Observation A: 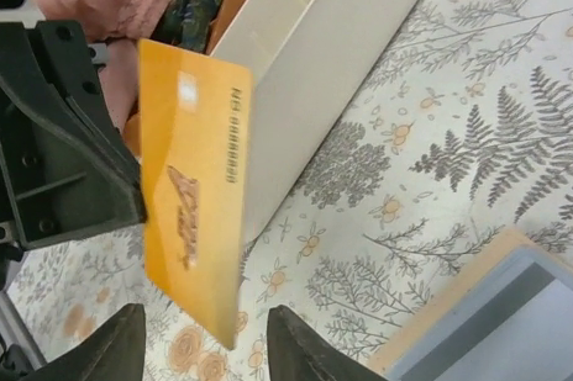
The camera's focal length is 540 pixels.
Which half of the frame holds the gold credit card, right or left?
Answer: left
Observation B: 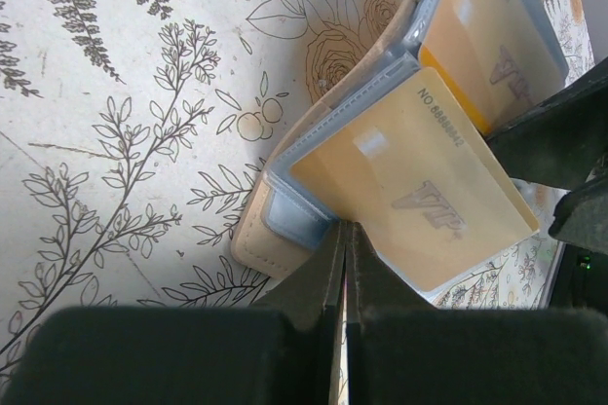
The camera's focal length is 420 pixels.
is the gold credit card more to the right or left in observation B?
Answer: right
